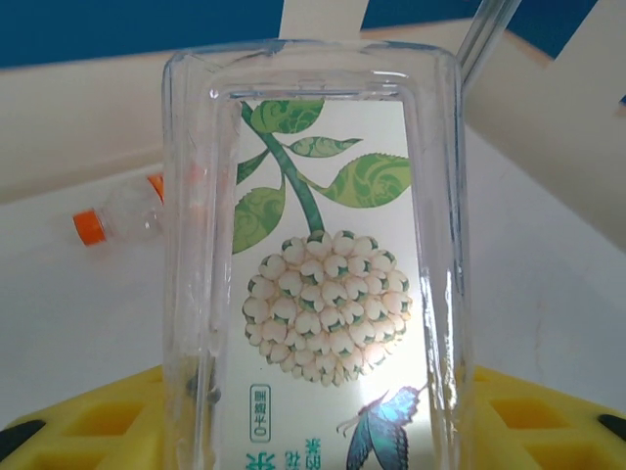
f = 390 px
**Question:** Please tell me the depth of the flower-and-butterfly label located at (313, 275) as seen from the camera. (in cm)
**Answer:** 5.7 cm

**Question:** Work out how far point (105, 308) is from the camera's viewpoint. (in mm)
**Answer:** 331 mm

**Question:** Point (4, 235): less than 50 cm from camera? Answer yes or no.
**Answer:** yes

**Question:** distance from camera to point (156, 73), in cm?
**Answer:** 38.0 cm

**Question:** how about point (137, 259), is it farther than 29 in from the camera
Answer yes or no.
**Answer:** no

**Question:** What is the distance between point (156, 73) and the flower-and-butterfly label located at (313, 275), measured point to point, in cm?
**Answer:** 39.5 cm

